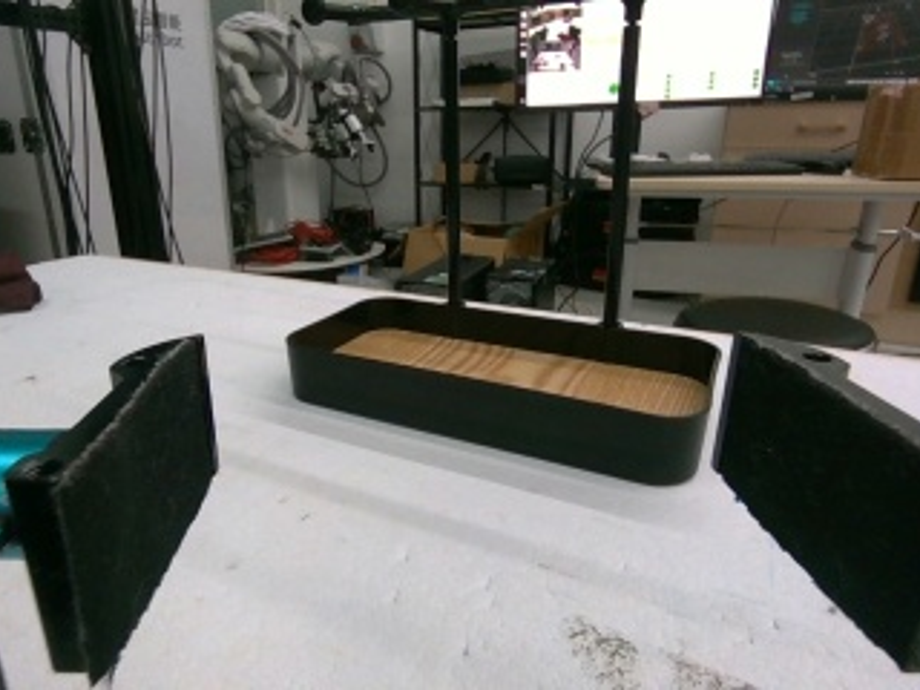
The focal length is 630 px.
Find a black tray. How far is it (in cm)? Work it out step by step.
Location: (495, 412)
Endpoints: (290, 347), (707, 417)
Span in pixels = sqrt((707 - 290)^2 + (417 - 347)^2) = 423 px
Actual span ≈ 18.4 cm
Distance = focal length * actual span / span in pixels = 630 * 18.4 / 423 = 27.4 cm
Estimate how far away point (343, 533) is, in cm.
21.6
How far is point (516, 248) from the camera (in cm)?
256.9
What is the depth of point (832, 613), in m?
0.175
